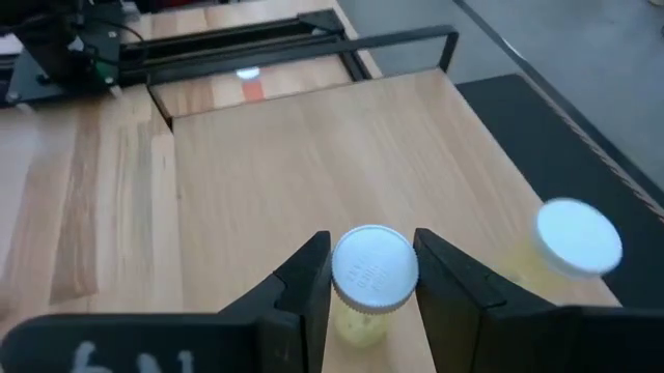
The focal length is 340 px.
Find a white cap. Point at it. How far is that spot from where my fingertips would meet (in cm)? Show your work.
Where the fingertips would meet: at (368, 244), depth ≈ 10.9 cm
White cap: at (577, 238), depth ≈ 10.8 cm
Ahead = object depth − fingertip depth = 10.8 − 10.9 = -0.1 cm
Right of the fingertips ≈ 6.8 cm
Down from the fingertips ≈ -0.2 cm
Total distance = √(ahead² + right² + down²) = √((-0.1)² + 6.8² + (-0.2)²) = 6.8 cm
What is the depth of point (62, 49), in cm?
39.8
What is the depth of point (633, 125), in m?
1.751
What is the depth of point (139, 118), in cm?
42.4
